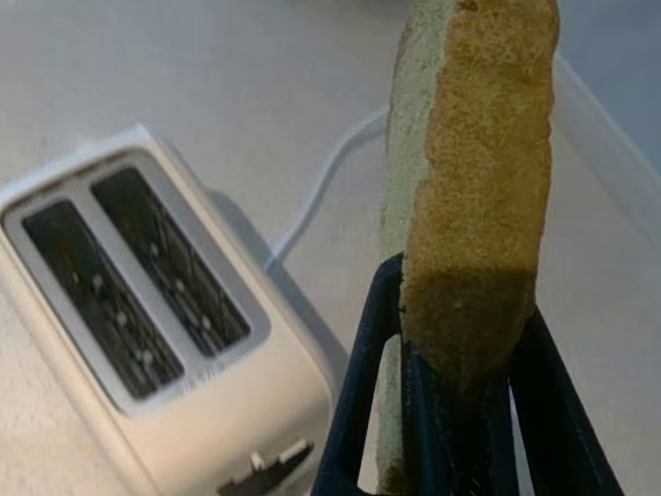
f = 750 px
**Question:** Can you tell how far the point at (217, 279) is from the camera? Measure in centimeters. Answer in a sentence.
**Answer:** The camera sees the point at (217, 279) at a depth of 42.4 centimeters.

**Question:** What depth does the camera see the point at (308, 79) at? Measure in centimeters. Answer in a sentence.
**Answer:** The point at (308, 79) has a depth from the camera of 71.0 centimeters.

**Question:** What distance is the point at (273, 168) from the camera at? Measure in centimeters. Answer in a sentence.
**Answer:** The distance from the camera to the point at (273, 168) is 65.8 centimeters.

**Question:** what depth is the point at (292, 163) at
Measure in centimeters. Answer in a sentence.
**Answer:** The estimated depth of the point at (292, 163) from the camera is 66.3 centimeters.

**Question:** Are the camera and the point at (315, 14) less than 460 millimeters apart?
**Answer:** no

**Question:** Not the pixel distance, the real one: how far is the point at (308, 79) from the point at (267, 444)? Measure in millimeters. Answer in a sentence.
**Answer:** In the real scene, the point at (308, 79) and the point at (267, 444) are separated by 413 millimeters, point to point.

